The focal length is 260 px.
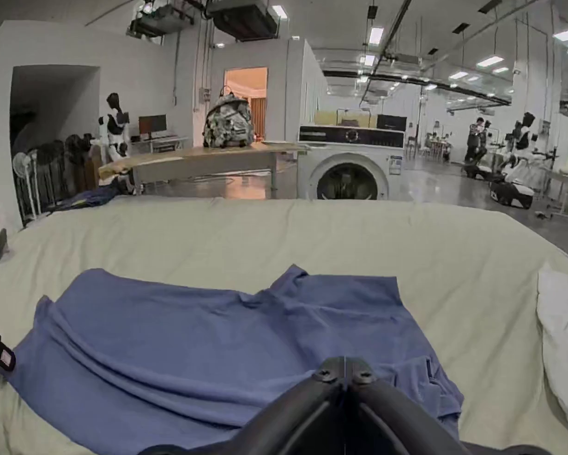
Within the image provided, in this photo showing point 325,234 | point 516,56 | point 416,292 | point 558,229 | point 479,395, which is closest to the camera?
point 479,395

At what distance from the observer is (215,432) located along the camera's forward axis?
21.3 centimetres

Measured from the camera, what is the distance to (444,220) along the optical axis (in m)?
0.710

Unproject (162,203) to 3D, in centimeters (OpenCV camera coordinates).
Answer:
(-47.9, -9.7, 97.3)

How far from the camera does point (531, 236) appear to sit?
57.6 cm

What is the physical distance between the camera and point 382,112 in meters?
6.878

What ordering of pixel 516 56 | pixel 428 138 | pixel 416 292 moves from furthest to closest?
pixel 428 138 → pixel 516 56 → pixel 416 292

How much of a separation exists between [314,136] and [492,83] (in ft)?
26.083

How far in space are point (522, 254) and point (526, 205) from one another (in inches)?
152.14

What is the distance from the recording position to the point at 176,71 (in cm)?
539.8

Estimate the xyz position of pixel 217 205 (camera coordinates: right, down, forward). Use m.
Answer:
(-0.234, -0.076, 0.914)

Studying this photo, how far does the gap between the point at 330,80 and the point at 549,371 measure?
847.6 cm

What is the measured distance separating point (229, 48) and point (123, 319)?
712.1 centimetres

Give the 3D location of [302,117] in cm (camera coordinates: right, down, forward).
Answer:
(36.5, -274.8, 625.6)

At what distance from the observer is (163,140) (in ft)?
16.982

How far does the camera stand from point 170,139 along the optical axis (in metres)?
5.310

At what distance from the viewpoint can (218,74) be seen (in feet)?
19.466

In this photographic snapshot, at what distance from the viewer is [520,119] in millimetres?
4038

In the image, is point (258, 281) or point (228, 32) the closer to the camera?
point (258, 281)

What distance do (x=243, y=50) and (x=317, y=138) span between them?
5.900 metres

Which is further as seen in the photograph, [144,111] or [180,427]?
[144,111]

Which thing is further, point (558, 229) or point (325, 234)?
point (558, 229)

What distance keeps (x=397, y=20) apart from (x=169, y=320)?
6.948 meters
